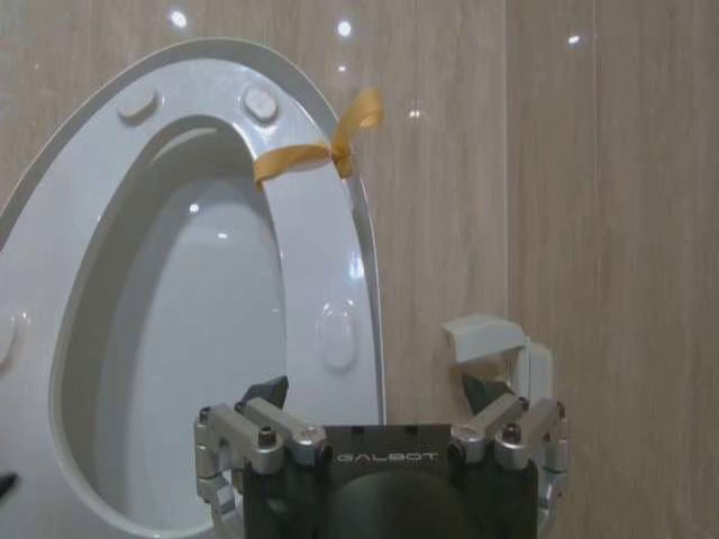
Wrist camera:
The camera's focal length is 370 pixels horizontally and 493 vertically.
Of the two, the surface at (236, 365) and the surface at (498, 311), the farther is the surface at (498, 311).
The depth of the surface at (236, 366) is 39.5 centimetres.
Seen from the camera, the surface at (681, 43) lies at a depth of 37.6 centimetres.
The vector from the surface at (236, 365) to the surface at (404, 291) has a length of 34.9 centimetres.
The surface at (404, 291) is at a depth of 66.5 centimetres.
